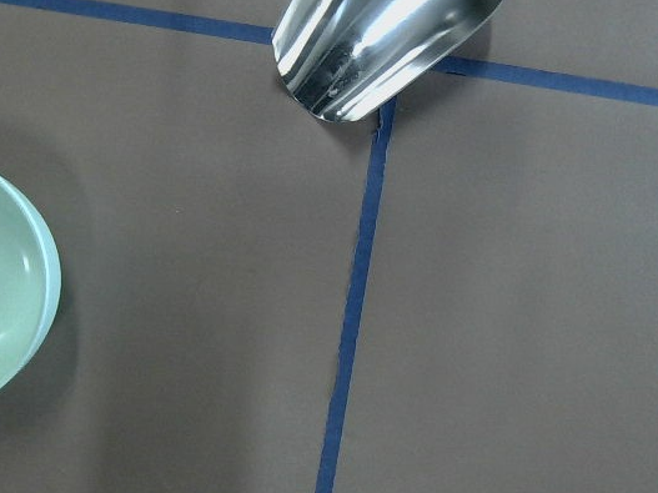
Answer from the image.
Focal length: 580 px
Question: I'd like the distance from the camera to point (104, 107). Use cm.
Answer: 34.1 cm

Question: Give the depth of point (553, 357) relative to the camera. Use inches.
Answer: 13.6 in

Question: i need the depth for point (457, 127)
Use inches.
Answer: 13.5 in

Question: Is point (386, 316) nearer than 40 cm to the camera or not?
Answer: yep

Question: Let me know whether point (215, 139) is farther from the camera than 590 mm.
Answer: nope

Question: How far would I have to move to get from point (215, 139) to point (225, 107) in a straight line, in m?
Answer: 0.019 m

